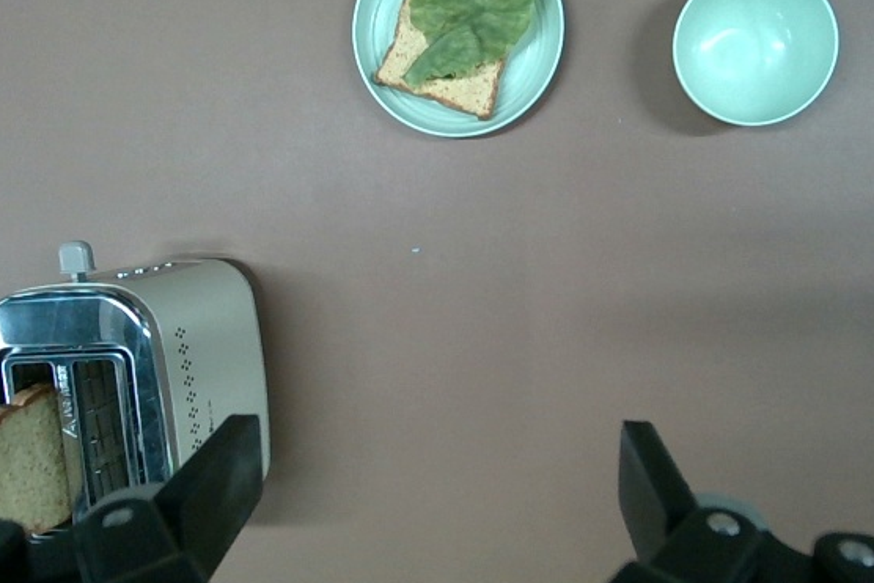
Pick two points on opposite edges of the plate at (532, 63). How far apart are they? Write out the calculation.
Actual size ≈ 19.9 cm
Edges: (352, 29), (563, 29)
Apparent size = 563 - 352 = 211 px
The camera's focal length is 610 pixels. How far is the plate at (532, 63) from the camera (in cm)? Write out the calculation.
Depth = focal length · actual size / apparent size = 610 · 19.9 / 211 = 57.5 cm
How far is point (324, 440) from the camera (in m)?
0.630
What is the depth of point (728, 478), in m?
0.583
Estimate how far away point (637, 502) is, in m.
0.133
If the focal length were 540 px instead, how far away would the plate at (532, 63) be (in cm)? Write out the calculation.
Depth = focal length · actual size / apparent size = 540 · 19.9 / 211 = 50.9 cm
